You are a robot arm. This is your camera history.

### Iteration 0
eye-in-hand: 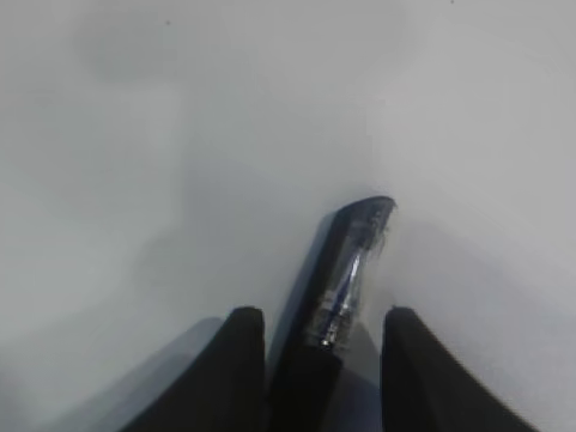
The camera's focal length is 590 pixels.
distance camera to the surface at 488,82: 156 mm
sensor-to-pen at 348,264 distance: 128 mm

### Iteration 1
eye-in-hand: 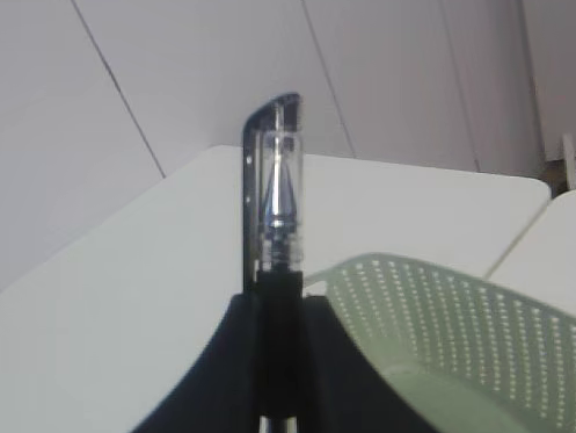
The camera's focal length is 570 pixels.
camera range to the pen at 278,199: 116 mm
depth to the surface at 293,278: 117 mm
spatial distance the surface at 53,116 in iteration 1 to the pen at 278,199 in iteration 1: 742 mm
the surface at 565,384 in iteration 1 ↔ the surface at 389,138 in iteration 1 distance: 950 mm

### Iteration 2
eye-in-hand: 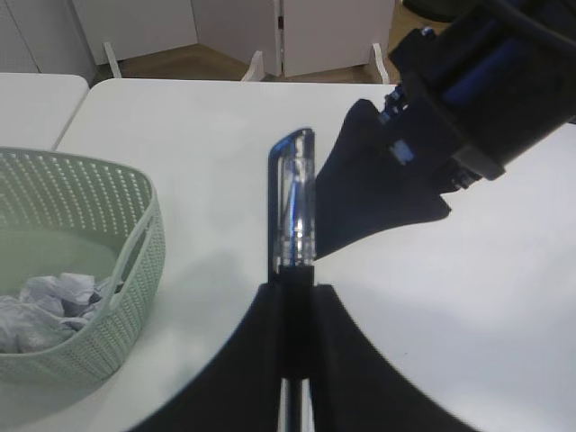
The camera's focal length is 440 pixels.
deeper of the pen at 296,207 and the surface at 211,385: The pen at 296,207

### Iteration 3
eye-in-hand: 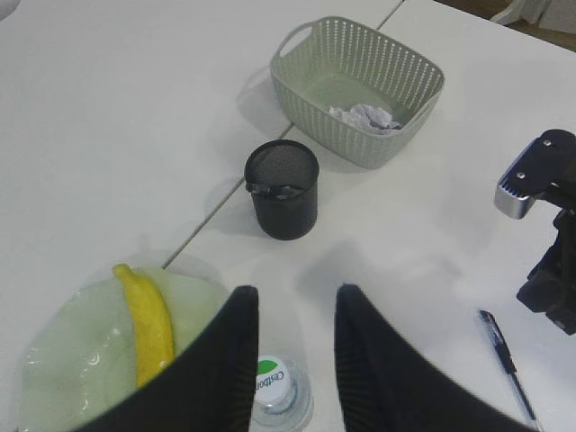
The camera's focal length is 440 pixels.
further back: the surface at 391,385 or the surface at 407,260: The surface at 407,260
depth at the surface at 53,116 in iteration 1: 771 mm
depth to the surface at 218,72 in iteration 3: 718 mm
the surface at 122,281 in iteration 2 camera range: 287 mm
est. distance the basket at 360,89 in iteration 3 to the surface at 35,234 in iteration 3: 500 mm
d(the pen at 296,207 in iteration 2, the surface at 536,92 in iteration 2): 121 mm
